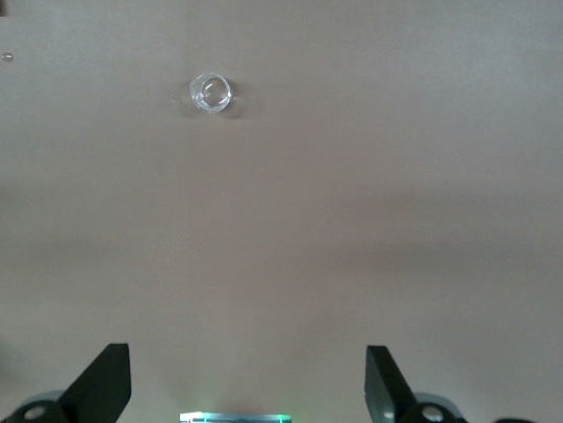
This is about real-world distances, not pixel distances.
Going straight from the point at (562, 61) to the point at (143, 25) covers 58.0 centimeters.
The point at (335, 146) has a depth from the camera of 58.2 centimeters.
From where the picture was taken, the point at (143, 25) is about 52.6 centimeters away.
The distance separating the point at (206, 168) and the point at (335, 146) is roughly 18.9 centimeters.
